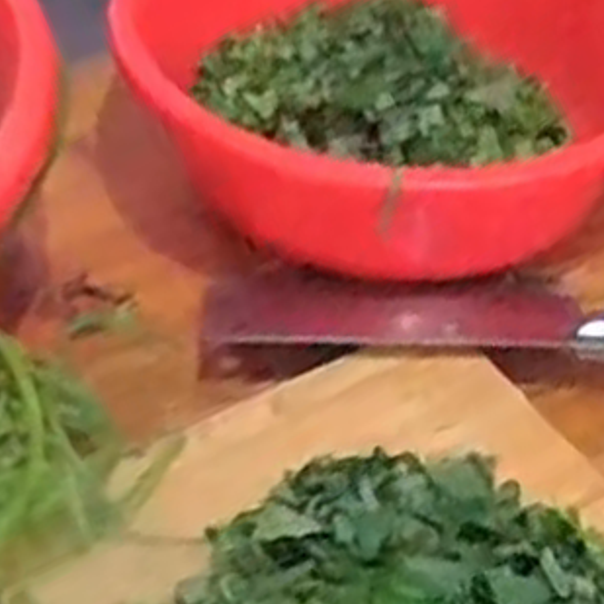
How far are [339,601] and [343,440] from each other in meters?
0.114

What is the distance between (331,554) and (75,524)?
11.2 cm

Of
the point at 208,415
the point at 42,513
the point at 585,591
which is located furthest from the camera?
the point at 208,415

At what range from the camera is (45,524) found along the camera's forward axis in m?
0.576

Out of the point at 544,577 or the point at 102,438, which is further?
the point at 102,438

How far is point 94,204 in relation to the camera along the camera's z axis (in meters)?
0.780

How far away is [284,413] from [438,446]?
74mm

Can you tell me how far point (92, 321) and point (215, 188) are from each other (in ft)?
0.305

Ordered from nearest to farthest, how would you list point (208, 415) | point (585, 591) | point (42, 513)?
point (585, 591), point (42, 513), point (208, 415)

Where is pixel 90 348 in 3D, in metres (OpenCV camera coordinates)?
(-0.105, 0.024, 0.690)

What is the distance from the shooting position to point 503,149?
2.498 feet

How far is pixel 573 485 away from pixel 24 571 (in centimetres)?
24.1

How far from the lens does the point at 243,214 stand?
71.8 centimetres

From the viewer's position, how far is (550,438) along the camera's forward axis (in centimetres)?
63.0

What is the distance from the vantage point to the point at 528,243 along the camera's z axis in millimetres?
731

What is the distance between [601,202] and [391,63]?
0.435 feet

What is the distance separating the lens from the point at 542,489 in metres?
0.602

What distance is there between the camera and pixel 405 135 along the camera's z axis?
70.8cm

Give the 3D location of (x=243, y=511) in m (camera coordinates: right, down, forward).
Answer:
(-0.025, 0.090, 0.589)

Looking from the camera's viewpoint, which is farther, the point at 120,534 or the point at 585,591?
the point at 120,534

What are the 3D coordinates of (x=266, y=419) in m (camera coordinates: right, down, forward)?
(-0.016, 0.054, 0.637)

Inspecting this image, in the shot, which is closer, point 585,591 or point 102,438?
point 585,591

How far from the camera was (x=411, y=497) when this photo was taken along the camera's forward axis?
0.568m
